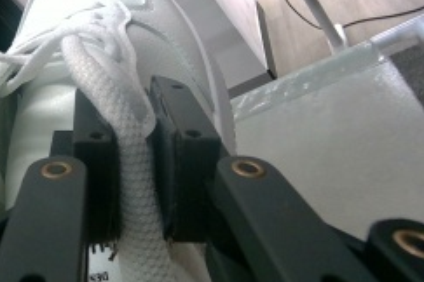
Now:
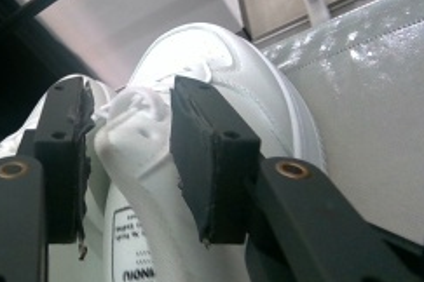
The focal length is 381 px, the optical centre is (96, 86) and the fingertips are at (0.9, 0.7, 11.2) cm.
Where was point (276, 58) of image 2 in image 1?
[253, 101]
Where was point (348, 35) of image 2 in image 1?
[303, 85]
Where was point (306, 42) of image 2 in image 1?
[274, 89]
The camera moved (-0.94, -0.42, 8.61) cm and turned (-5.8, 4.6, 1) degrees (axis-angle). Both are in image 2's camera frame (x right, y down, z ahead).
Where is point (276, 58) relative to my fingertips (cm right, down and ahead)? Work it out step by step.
In image 1: (253, 101)
Lens distortion: small
Corrected for the turn = (253, 101) rotated by (5.8, -4.6, -1) degrees = (218, 60)
Disparity in x = 218 - 276 = -58 px
Pixels from centre = 218 - 96 = 122 px
Depth = (focal length * move right - pixels from centre * move ahead) / disparity = (381 * (-0.94) - 122 * 8.61) / (-58) = (-358.14 - 1050.42) / (-58) = -1408.56 / (-58) = 24.3 cm
Right of the camera = (x - centre x) * depth / focal length = (276 - 96) * 24.3 / 381 = 11.5 cm
Down from the camera = (y - centre y) * depth / focal length = (58 - 86) * 24.3 / 381 = -1.8 cm
From the fingertips = (right, down, depth) - fingertips = (11.5, -1.8, 24.3) - (0.9, 0.7, 11.2) = (10.6, -2.5, 13.1) cm
Would the fingertips close on that exact spot? no
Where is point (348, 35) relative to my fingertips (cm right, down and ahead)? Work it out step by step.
In image 1: (303, 85)
Lens distortion: small
Corrected for the turn = (303, 85) rotated by (5.8, -4.6, -1) degrees = (266, 44)
Disparity in x = 266 - 348 = -82 px
Pixels from centre = 266 - 96 = 170 px
Depth = (focal length * move right - pixels from centre * move ahead) / disparity = (381 * (-0.94) - 170 * 8.61) / (-82) = (-358.14 - 1463.7) / (-82) = -1821.84 / (-82) = 22.2 cm
Right of the camera = (x - centre x) * depth / focal length = (348 - 96) * 22.2 / 381 = 14.7 cm
Down from the camera = (y - centre y) * depth / focal length = (35 - 86) * 22.2 / 381 = -3.0 cm
From the fingertips = (right, down, depth) - fingertips = (14.7, -3.0, 22.2) - (0.9, 0.7, 11.2) = (13.8, -3.7, 11.0) cm
Would the fingertips close on that exact spot? no
